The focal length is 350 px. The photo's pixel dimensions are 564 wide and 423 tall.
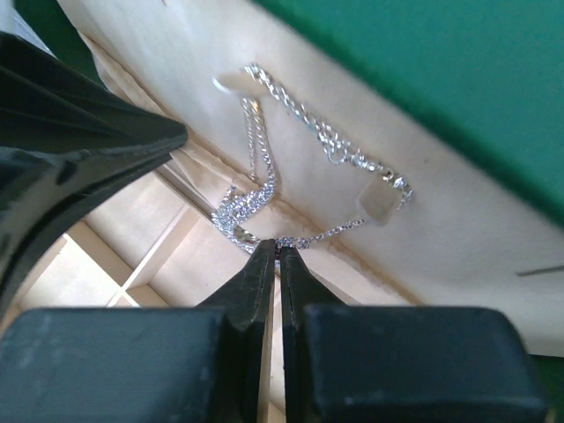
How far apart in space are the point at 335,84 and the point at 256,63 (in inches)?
0.94

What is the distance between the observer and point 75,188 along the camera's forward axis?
11.6cm

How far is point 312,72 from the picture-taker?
76 mm

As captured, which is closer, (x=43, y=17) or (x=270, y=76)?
(x=270, y=76)

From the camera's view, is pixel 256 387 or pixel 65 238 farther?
pixel 65 238

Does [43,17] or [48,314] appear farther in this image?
[43,17]

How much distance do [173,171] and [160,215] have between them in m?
0.077

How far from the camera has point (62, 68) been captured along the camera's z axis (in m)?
0.135

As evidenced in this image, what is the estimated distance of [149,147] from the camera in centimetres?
14.4

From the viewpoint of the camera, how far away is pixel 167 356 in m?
0.031

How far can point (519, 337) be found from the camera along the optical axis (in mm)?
34

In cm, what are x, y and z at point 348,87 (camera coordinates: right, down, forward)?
(1.4, -2.6, 7.3)

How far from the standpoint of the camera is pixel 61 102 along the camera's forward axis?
12.2 cm

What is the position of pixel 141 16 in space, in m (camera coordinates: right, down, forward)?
(-0.046, -0.064, 0.112)

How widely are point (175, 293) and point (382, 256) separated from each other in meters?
0.175

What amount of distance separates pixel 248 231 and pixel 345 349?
143 millimetres

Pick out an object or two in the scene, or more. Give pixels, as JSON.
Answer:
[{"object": "chain", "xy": [308, 119]}]

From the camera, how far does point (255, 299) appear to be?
0.086 m
